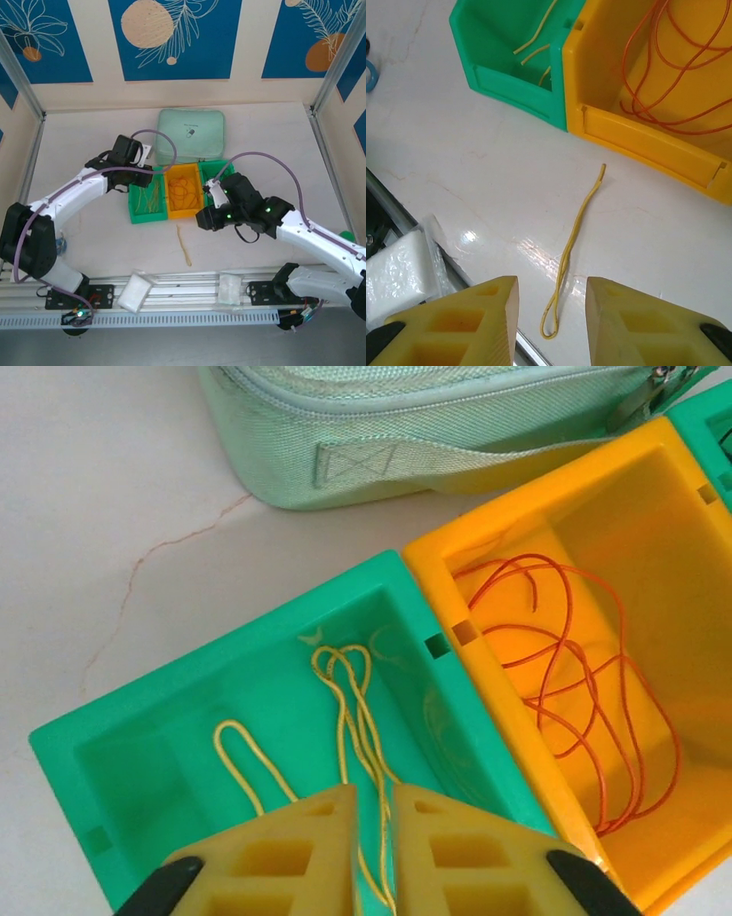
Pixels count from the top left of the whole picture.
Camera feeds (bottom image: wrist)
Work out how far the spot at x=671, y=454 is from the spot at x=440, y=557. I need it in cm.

About 10.2 cm, straight-line.

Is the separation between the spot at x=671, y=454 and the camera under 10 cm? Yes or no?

no

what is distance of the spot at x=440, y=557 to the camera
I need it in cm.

Approximately 14.6 cm.

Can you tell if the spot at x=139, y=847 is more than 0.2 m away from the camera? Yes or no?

no

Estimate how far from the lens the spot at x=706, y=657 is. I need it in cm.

Close to 19.3 cm.

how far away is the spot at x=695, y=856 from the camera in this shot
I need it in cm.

Close to 17.8 cm.

